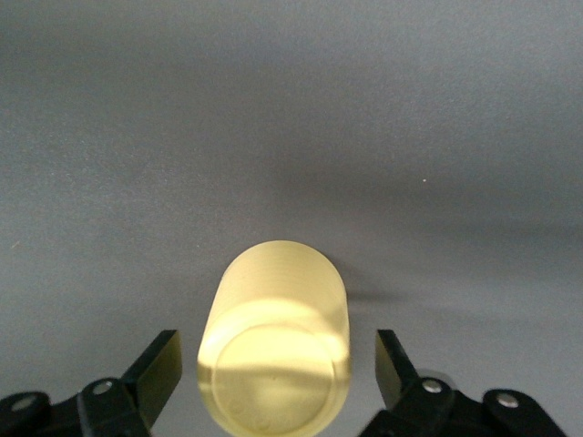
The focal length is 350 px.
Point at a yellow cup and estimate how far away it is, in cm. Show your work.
Pixel: (274, 352)
Opposite edges: (202, 339), (348, 339)
Size in the image = 348 - 202 = 146 px
Actual size ≈ 5.5 cm
Distance from the camera = focal length × actual size / size in the image = 350 × 5.5 / 146 = 13.2 cm
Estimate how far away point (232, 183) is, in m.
0.205
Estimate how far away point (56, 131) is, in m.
0.201
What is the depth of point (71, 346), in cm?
21.3
